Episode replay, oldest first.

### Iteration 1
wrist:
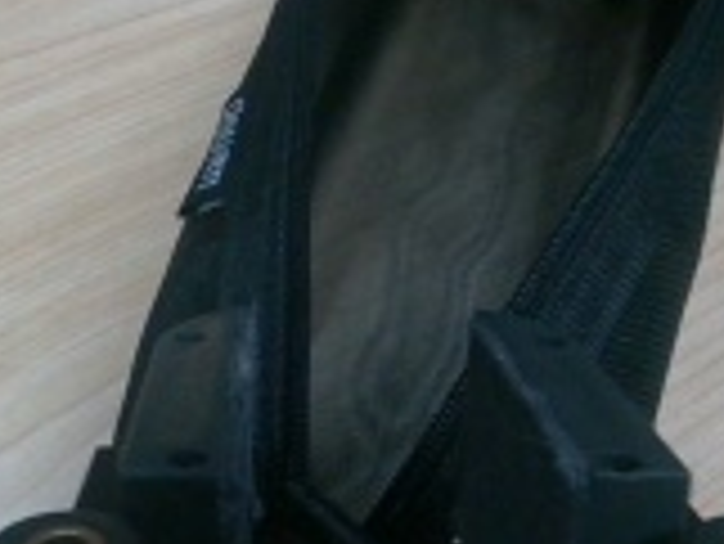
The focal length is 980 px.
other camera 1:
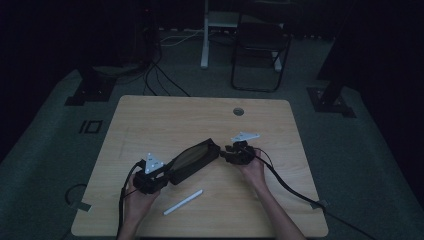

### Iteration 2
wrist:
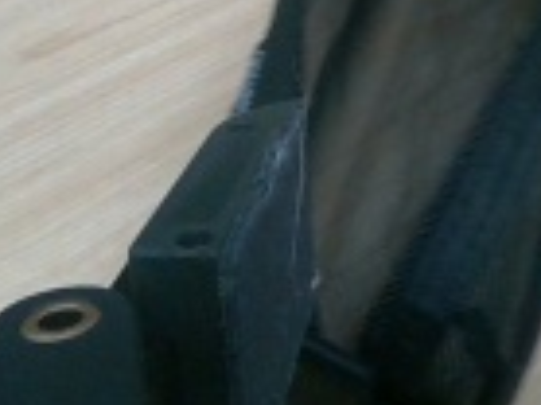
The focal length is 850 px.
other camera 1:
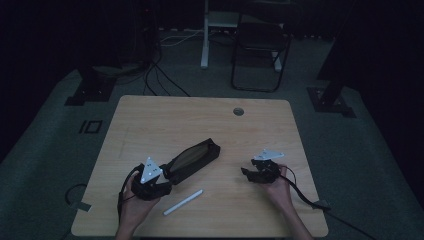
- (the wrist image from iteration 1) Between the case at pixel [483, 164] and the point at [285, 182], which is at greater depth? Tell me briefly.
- Looks like the case at pixel [483, 164].
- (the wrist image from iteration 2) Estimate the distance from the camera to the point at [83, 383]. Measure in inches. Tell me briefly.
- Depth: 2.7 inches.
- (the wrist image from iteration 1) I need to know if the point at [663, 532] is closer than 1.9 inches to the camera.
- no
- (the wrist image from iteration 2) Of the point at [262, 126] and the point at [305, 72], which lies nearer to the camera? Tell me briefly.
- I'd say the point at [262, 126].
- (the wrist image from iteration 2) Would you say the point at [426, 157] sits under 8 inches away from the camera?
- no
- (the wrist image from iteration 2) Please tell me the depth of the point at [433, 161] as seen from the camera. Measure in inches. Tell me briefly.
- 9.4 inches or so.
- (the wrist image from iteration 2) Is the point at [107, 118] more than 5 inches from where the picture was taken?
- yes
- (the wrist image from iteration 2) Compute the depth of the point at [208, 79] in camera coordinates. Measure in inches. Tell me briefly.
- 10.7 inches.
